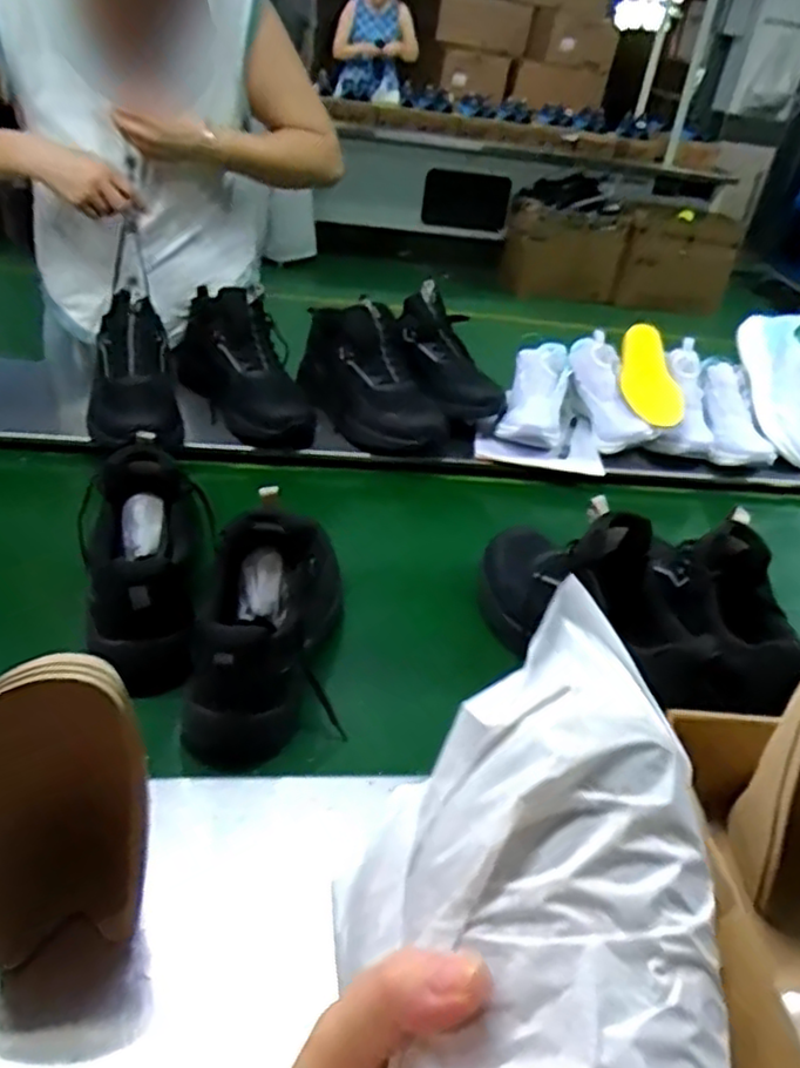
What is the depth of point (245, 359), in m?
1.121
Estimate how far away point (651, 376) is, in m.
1.198
